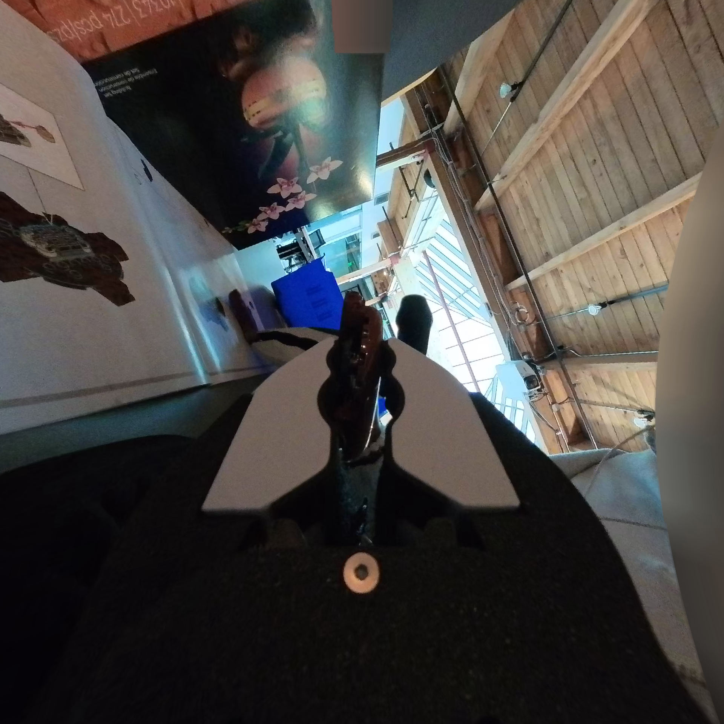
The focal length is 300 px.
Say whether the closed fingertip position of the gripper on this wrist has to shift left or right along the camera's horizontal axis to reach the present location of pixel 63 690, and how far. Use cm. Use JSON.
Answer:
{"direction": "left", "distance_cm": 4.1}

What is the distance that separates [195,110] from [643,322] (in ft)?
12.493

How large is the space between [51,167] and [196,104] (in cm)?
12.0

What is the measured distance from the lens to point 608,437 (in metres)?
3.685

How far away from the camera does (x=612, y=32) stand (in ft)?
6.812

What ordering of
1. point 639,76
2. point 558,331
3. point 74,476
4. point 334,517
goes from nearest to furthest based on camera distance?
point 74,476 → point 334,517 → point 639,76 → point 558,331

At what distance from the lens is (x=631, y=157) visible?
244.9 centimetres

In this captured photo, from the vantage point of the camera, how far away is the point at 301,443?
0.256 feet

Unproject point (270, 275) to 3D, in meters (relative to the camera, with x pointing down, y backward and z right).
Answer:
(-0.167, -0.588, -0.176)

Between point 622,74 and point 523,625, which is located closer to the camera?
point 523,625

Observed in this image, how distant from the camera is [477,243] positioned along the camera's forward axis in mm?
4293

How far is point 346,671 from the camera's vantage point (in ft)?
0.132

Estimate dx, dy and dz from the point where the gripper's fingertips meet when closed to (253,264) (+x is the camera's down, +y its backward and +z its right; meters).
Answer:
(-0.143, -0.326, -0.167)

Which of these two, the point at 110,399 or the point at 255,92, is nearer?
the point at 110,399

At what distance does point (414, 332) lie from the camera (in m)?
0.283

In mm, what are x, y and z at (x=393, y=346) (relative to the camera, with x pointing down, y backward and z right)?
(-6, -118, 12)

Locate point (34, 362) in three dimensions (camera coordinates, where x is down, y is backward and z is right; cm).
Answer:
(0.0, -9.0, -9.7)

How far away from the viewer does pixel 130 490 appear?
0.093 meters

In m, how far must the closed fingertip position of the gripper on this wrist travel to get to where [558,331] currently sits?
4.546

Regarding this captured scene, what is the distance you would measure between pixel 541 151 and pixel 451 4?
3.890 metres

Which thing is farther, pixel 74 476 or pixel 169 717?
pixel 74 476

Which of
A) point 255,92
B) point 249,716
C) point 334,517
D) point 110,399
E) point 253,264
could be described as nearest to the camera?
point 249,716

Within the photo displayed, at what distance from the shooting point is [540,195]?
3487mm

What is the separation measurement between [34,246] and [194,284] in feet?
0.400

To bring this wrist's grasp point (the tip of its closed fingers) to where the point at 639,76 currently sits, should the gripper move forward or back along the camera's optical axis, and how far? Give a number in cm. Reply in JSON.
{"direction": "forward", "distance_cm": 207.2}

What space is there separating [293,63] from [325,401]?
23.4cm

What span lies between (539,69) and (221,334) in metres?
4.304
